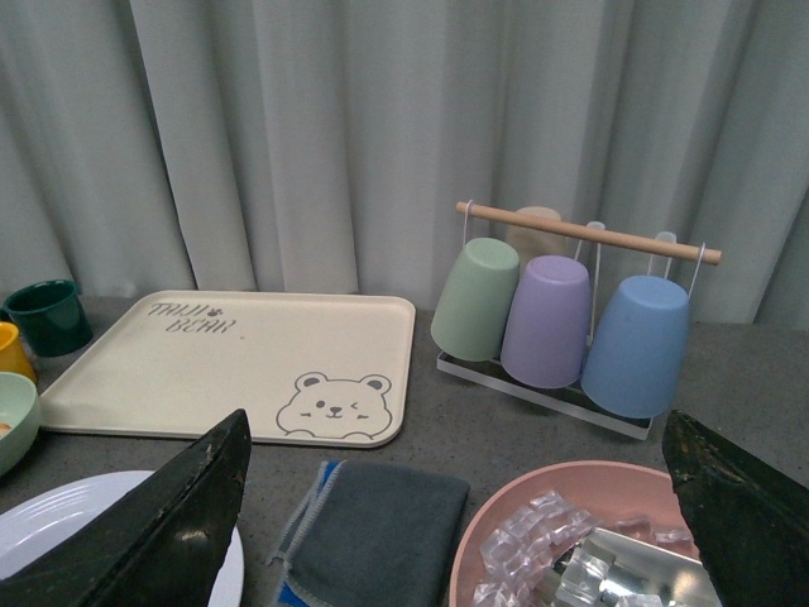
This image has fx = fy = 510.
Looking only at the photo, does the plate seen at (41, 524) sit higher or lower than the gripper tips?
lower
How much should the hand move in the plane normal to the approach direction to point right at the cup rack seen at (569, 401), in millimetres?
right by 152, then down by 256
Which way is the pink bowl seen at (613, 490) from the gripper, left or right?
right
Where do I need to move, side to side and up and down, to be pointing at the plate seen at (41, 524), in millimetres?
left by 295, then down by 273
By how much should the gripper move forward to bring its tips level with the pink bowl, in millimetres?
147
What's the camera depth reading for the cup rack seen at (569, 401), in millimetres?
494
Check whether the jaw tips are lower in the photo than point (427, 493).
no
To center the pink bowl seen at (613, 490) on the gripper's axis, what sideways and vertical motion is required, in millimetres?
right by 127, then down by 194
